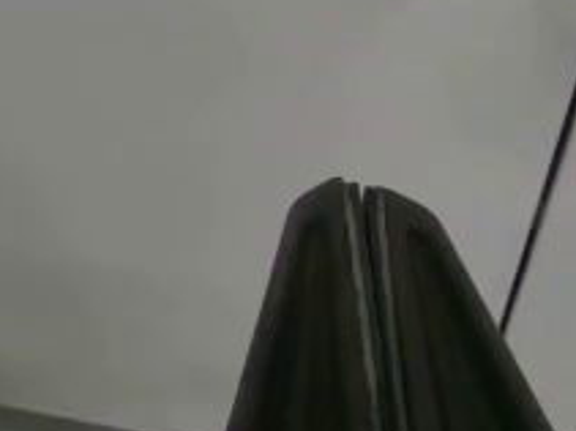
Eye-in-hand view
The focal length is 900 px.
does point (135, 263) sit further than 30 centimetres away from the lens
(yes/no)
Answer:
Yes.
Say the depth of point (544, 173).
Answer:
37.0 centimetres.
So how far away from us is point (126, 358) in this picture?
Answer:
58.8 centimetres.
Depth estimate for point (528, 69), please.
Answer:
33.0 centimetres.
How far does point (121, 279) lie from the point of view of this shot?
Answer:
50.8 centimetres.
If I'm looking through this camera, how far away is point (506, 1)?
Answer:
30.9 centimetres.
Guess how far point (1, 12) is from the lens.
Answer:
35.9 centimetres.
